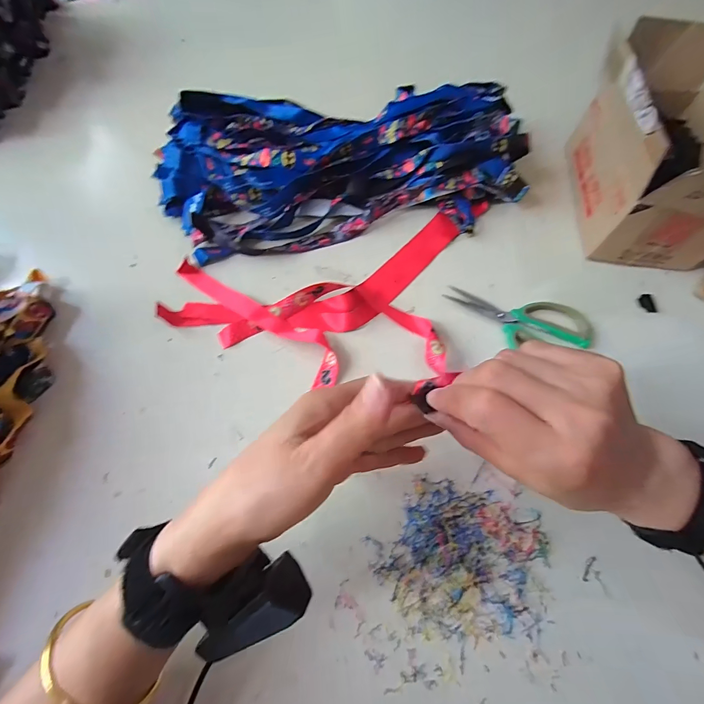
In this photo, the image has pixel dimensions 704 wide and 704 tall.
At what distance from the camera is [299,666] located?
0.822 feet

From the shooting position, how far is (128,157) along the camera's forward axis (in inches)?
25.01

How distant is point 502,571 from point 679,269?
39.0 centimetres

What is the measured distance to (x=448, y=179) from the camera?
1.348 ft

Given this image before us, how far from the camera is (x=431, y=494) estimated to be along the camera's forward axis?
0.976 ft

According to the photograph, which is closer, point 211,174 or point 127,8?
point 211,174

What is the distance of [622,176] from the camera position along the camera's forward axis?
354 mm

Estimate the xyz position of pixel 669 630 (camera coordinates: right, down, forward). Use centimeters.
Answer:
(23.3, 20.4, 25.8)

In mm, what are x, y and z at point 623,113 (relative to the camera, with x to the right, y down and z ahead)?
(271, -238, 352)

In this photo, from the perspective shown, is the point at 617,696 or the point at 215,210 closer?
the point at 617,696

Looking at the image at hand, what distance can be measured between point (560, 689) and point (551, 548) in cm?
8.8

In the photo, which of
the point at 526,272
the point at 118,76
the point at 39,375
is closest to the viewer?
the point at 39,375

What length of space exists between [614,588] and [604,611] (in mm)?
19

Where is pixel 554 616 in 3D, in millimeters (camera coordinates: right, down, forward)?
(152, 197, 263)

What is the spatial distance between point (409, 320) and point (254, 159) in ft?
0.87

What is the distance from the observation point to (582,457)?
0.507 ft

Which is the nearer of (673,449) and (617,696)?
(673,449)

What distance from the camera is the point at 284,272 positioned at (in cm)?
40.0

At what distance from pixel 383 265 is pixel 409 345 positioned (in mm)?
107

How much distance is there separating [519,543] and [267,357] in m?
0.27

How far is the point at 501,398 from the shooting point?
0.556 ft

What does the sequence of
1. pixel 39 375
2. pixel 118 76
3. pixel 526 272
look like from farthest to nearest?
pixel 118 76 → pixel 526 272 → pixel 39 375

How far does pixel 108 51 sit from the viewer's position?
0.59m
